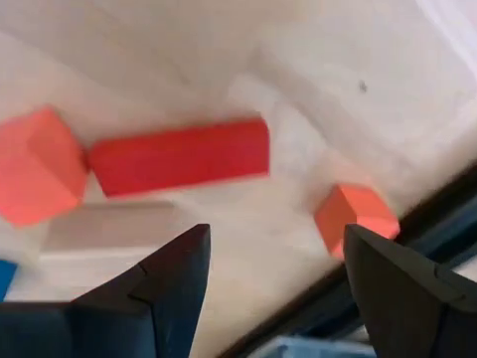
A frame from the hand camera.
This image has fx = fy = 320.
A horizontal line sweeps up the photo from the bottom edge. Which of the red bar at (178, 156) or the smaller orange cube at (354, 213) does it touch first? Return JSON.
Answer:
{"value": "the smaller orange cube"}
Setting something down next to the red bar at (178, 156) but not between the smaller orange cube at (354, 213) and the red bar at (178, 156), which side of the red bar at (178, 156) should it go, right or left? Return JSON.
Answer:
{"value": "left"}
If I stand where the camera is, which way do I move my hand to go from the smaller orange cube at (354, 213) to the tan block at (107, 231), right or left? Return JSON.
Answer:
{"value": "left"}
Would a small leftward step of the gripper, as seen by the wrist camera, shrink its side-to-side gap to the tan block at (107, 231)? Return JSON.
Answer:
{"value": "yes"}
